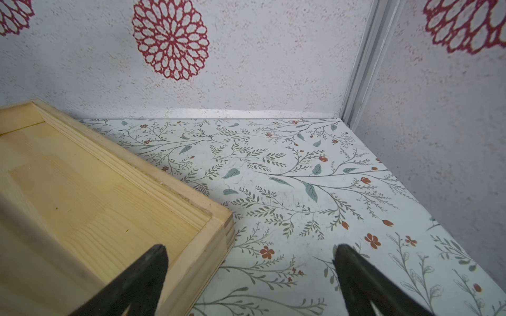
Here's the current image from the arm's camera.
how much do we shift the wrist sideways to center the fingers on the green leaf at pixel [278, 180]
Answer:
4.3 cm to the right
how far do I still have to push forward to be even with the green leaf at pixel [278, 180]
Answer:
17.7 cm
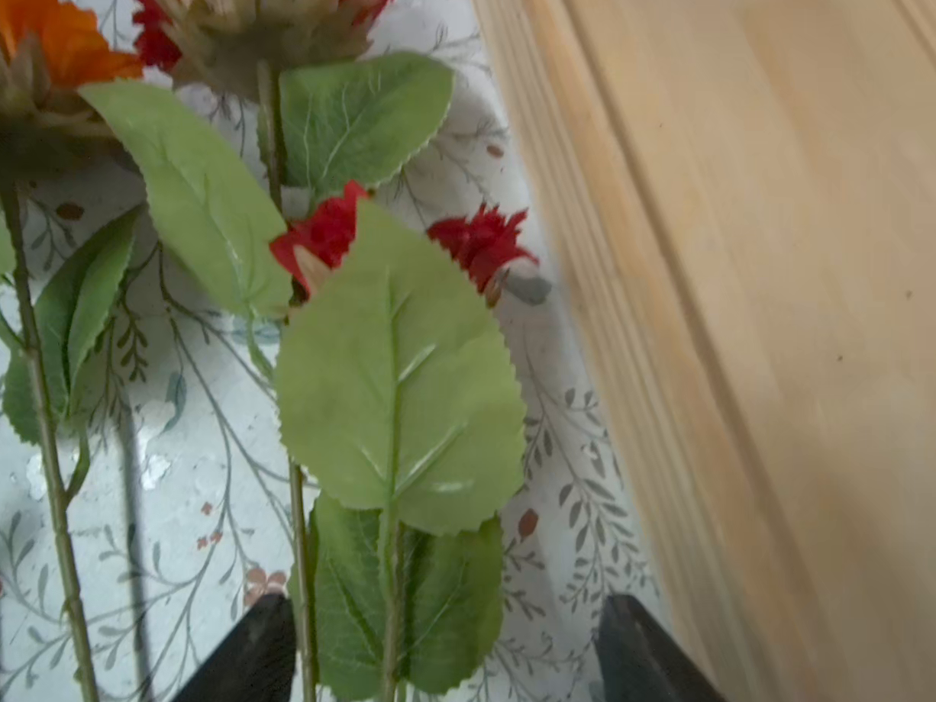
how much do we shift the wrist sideways to center the fingers on the green stem at pixel [31, 352]
Answer:
13.5 cm to the left
how far do I still have to push forward to be even with the green stem at pixel [31, 352]
Answer:
8.2 cm
